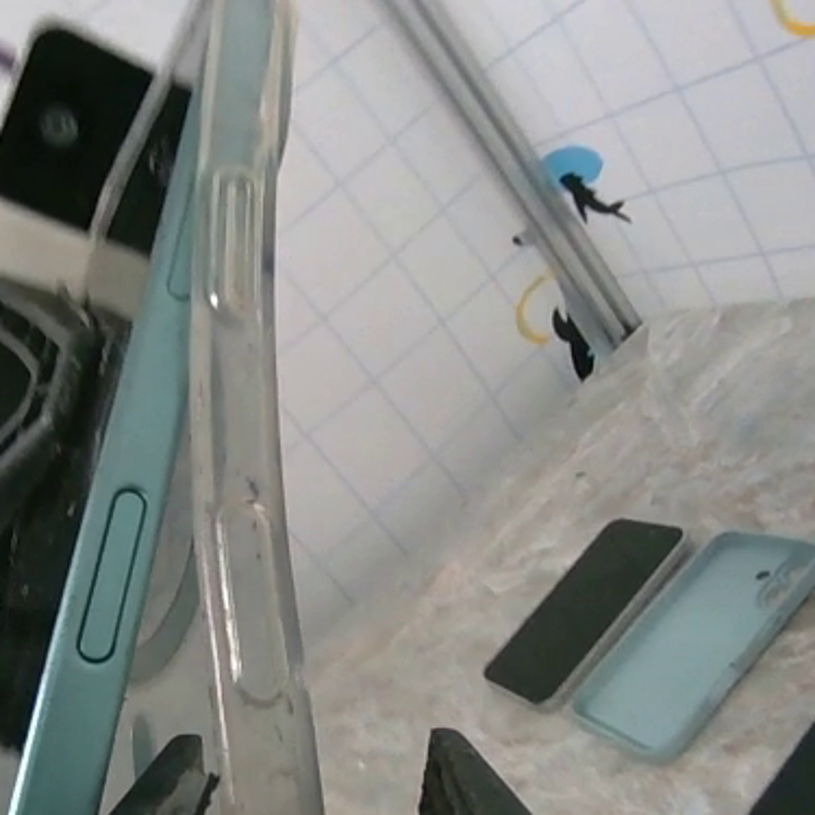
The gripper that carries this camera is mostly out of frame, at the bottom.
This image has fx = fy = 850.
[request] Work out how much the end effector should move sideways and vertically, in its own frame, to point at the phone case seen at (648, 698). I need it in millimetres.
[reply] 182 mm to the right, 236 mm down
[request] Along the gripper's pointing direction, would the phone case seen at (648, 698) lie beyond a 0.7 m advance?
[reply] no
